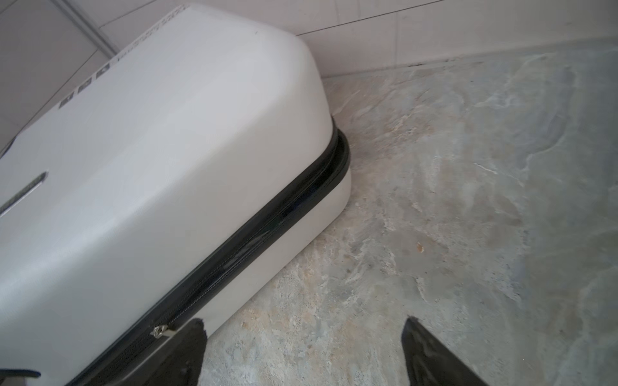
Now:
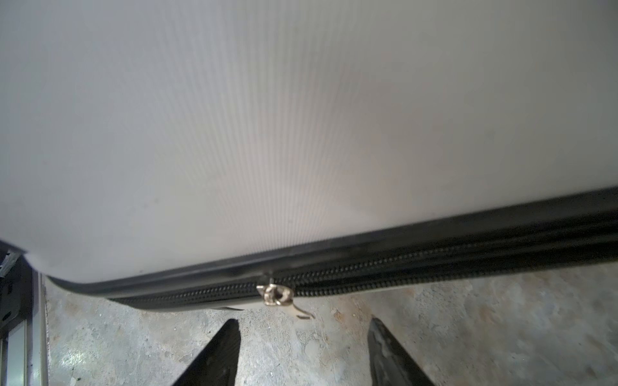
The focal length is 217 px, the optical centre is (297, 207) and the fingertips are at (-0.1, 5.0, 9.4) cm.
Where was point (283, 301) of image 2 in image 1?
[164, 329]
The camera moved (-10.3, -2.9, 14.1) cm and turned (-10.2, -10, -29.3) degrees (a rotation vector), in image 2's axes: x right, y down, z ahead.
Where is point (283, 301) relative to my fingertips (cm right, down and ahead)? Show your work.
In image 1: (164, 329)
Lens distortion: small
Corrected for the turn = (164, 329) rotated by (10.2, 10, 29.3) degrees = (189, 216)
Disparity in x = 189 - 283 = -94 px
Pixels from centre = 189 - 297 = -108 px
Depth = (focal length * move right - pixels from centre * move ahead) / disparity = (217 * (-10.3) - (-108) * 14.1) / (-94) = (-2235.1 - (-1522.8)) / (-94) = -712.3 / (-94) = 7.6 cm
Right of the camera ≈ -0.5 cm
Down from the camera ≈ 3.1 cm
From the fingertips = (right, down, depth) - fingertips = (-0.5, 3.1, 7.6) - (-0.1, 5.0, 9.4) = (-0.4, -1.9, -1.8) cm
Between the fingers? no
